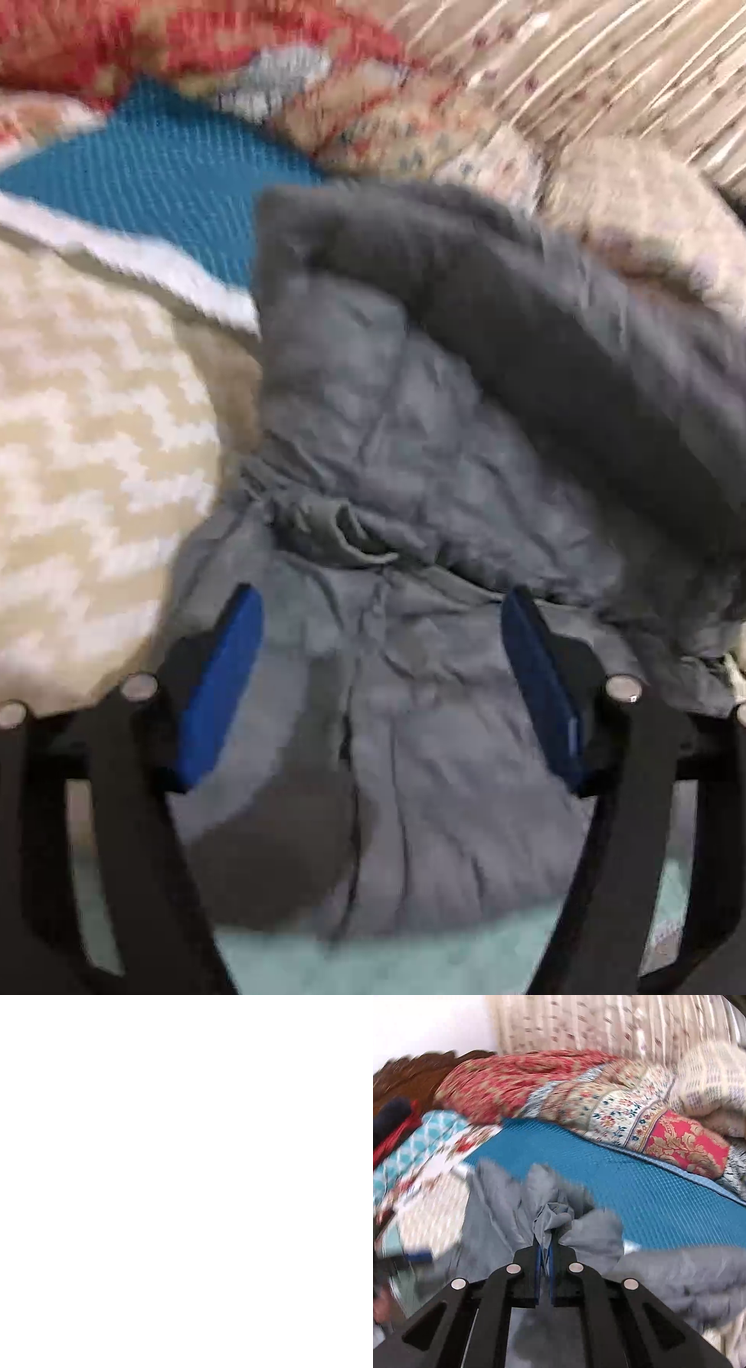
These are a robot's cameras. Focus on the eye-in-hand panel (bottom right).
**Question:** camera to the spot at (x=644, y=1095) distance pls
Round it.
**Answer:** 51 centimeters

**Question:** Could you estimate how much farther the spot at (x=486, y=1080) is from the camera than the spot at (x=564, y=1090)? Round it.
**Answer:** 21 centimeters

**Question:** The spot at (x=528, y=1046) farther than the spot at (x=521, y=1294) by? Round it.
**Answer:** 97 centimeters

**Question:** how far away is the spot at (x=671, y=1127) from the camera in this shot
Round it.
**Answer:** 39 centimeters

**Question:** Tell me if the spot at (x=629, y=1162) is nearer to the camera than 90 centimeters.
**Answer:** yep

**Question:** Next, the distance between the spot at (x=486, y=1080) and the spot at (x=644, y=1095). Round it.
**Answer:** 76 centimeters

